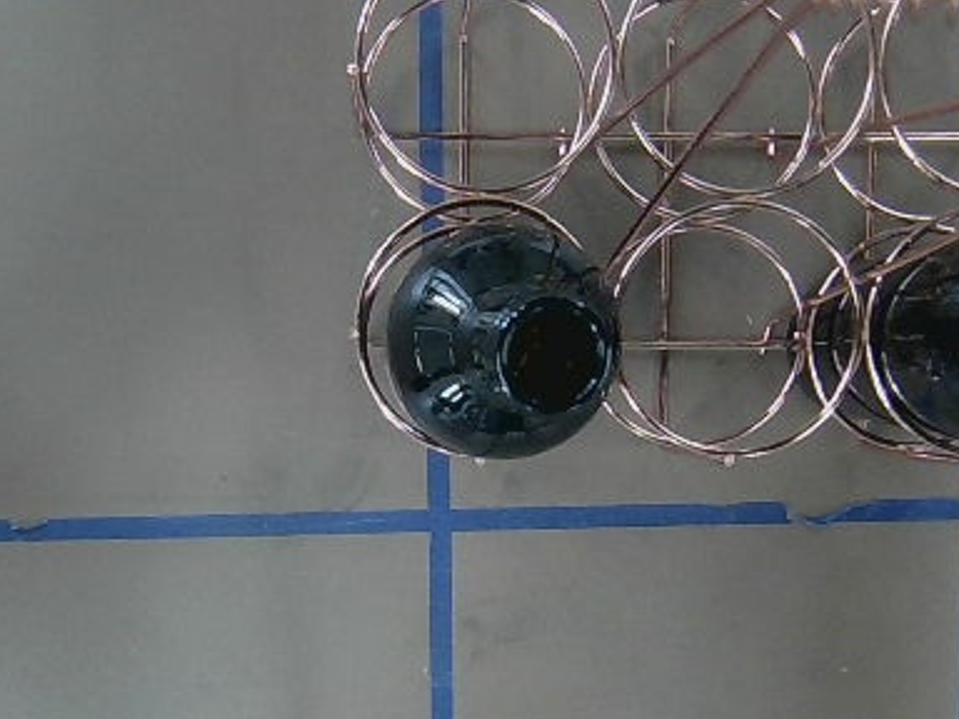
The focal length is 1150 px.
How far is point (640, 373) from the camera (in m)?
0.498
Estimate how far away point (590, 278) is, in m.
0.338
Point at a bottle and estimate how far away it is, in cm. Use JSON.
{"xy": [500, 318], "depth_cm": 25.8}
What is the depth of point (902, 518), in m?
0.505
